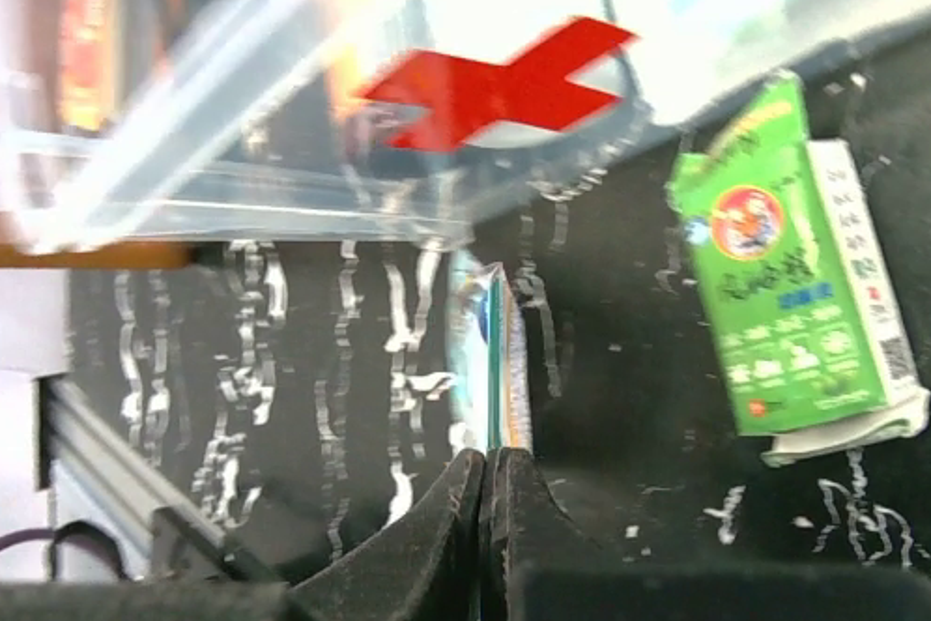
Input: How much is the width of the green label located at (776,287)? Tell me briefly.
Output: The green label located at (776,287) is roughly 1.2 inches across.
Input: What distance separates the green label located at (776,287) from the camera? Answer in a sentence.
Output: The distance from the camera to the green label located at (776,287) comes out to 6.0 inches.
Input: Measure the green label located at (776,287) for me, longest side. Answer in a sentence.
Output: Taking its longest dimension, the green label located at (776,287) measures about 2.6 inches.
